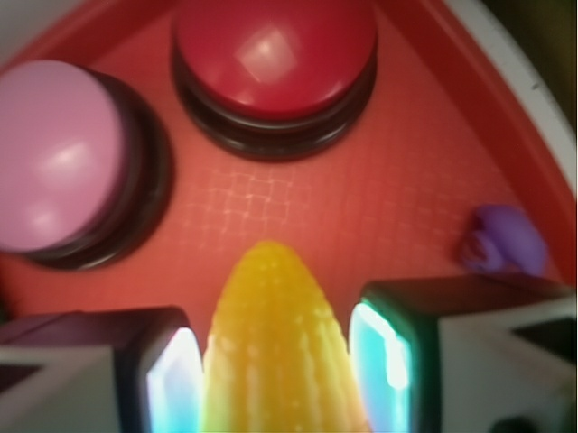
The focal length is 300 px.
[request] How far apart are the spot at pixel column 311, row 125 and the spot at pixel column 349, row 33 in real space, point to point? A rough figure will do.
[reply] 33 mm
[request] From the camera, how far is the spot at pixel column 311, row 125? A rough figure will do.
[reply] 110 mm
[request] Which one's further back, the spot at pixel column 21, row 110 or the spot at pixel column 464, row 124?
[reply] the spot at pixel column 464, row 124
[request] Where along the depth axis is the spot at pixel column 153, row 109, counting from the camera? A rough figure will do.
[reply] 131 mm
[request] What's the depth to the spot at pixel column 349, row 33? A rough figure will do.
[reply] 99 mm
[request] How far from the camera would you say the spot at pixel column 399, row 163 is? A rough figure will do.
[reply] 133 mm
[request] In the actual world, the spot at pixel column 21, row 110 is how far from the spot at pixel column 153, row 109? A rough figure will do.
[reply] 51 mm
